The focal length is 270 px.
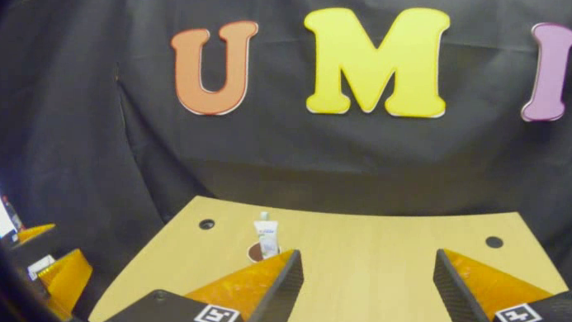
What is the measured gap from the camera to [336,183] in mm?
736

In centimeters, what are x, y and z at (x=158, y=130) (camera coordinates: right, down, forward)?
(-48.4, -12.4, 92.2)

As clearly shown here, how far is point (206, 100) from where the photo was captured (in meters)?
0.81

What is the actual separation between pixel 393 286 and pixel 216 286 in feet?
1.71

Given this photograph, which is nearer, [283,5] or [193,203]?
[283,5]

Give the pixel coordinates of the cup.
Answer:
(253, 251)

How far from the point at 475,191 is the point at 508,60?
1.347 ft

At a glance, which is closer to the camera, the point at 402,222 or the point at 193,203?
the point at 402,222

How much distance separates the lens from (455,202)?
2.088 feet

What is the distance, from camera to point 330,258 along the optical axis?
2.025 feet

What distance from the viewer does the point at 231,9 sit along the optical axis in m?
0.68

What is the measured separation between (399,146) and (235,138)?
0.47 metres

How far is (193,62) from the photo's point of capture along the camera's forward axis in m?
0.79

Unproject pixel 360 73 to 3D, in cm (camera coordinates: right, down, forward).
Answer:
(16.7, -23.8, 59.5)

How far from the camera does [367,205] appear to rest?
73.4 centimetres

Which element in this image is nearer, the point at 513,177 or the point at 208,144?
the point at 513,177

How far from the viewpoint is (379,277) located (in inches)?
20.90

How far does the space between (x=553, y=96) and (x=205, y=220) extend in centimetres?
108.6
